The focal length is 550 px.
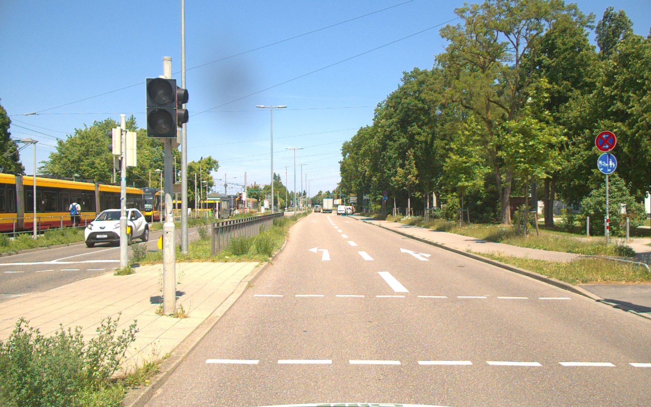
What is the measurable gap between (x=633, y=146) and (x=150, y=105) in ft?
86.6

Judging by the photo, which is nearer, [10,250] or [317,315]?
[317,315]

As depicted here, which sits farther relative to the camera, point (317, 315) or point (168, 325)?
point (317, 315)

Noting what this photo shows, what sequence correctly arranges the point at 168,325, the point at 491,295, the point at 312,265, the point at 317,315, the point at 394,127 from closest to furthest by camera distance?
the point at 168,325 < the point at 317,315 < the point at 491,295 < the point at 312,265 < the point at 394,127

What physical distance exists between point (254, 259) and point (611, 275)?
330 inches

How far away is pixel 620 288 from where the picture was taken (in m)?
9.95

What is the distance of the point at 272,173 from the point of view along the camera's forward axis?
41310mm

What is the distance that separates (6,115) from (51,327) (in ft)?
262

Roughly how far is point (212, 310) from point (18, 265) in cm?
1087

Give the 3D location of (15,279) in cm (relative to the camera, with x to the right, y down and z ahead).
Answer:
(-715, 171, 1240)

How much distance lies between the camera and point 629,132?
26890 millimetres

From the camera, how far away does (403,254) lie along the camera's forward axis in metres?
17.8

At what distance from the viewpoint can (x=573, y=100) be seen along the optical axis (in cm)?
3419

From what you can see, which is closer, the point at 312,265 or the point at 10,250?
the point at 312,265

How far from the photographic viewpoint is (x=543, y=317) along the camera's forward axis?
7739mm

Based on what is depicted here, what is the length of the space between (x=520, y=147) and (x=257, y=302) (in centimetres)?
1526

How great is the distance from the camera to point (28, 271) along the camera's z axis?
562 inches

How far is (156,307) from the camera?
7887mm

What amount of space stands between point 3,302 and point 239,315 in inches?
153

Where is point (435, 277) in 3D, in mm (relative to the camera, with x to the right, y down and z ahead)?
(2287, 1604, 11922)

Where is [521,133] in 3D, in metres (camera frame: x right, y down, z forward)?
(7.12, -2.36, 20.40)

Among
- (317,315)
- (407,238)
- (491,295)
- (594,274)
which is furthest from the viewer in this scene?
(407,238)

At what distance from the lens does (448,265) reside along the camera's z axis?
14536 mm
